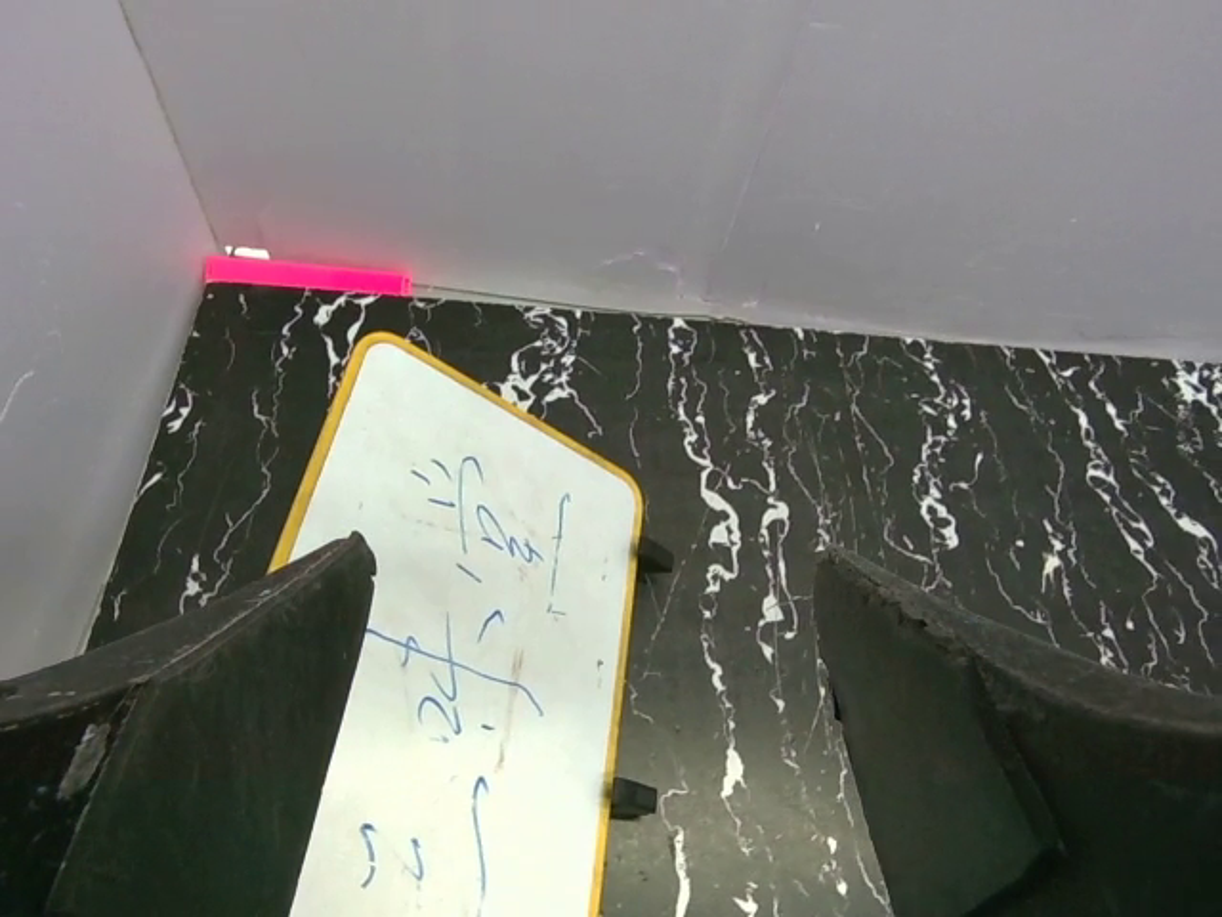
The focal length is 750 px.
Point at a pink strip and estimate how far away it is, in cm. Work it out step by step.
Pixel: (308, 274)
Edges: (205, 268), (410, 283)
Size in the image = sqrt((410 - 205)**2 + (283 - 268)**2) = 206 px
Real size ~ 15.8 cm
Distance = focal length * real size / size in the image = 750 * 15.8 / 206 = 57.5 cm
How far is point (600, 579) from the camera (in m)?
0.454
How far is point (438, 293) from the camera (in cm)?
60.7
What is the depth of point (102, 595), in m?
0.449
